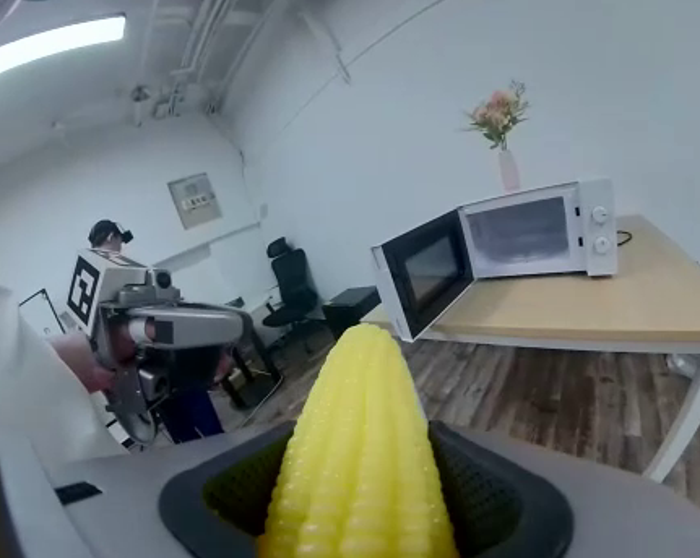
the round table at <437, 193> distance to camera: No round table visible.
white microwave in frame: True.
